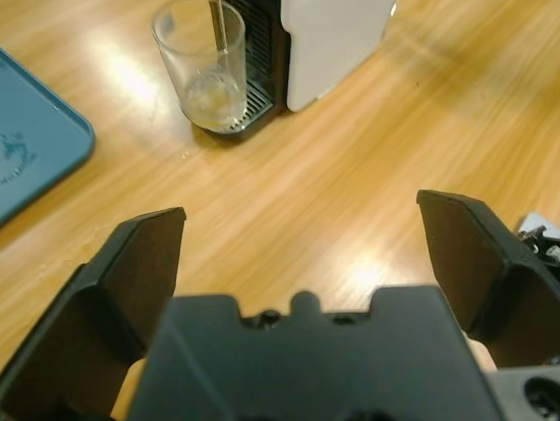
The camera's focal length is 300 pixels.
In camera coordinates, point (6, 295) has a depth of 25.8 centimetres.
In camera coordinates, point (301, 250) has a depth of 29.1 centimetres.
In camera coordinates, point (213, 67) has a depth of 25.8 centimetres.
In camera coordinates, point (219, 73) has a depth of 26.6 centimetres.
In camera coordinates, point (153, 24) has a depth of 25.3 centimetres.
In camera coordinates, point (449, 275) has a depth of 9.3 centimetres.
